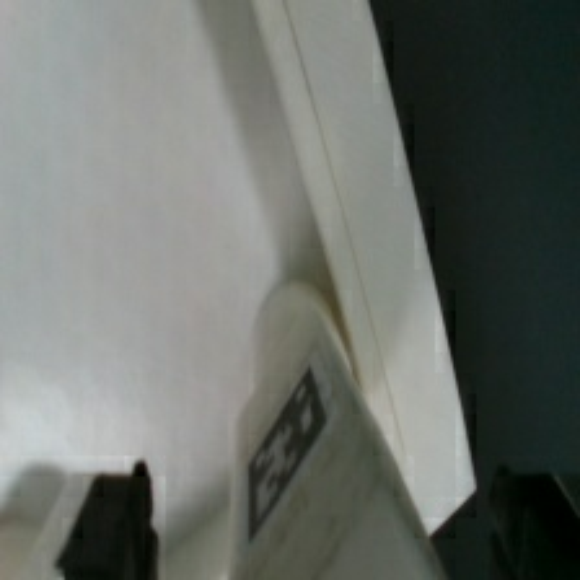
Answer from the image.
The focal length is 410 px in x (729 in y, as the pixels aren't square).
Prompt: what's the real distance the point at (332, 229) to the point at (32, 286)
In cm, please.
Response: Straight line: 10.3 centimeters.

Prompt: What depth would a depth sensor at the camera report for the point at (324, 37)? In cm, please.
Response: Somewhere near 11.4 centimeters.

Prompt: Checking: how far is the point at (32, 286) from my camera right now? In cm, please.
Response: I'd say 14.0 centimeters.

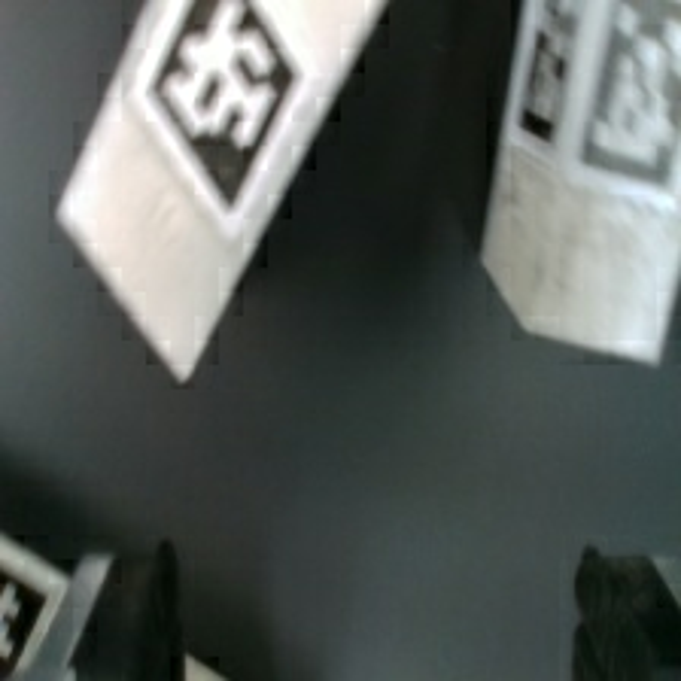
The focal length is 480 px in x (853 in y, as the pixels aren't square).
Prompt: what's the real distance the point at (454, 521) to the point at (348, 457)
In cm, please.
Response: Straight line: 3.5 centimeters.

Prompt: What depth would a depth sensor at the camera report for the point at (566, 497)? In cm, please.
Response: Somewhere near 14.6 centimeters.

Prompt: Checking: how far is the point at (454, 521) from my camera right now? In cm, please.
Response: I'd say 14.6 centimeters.

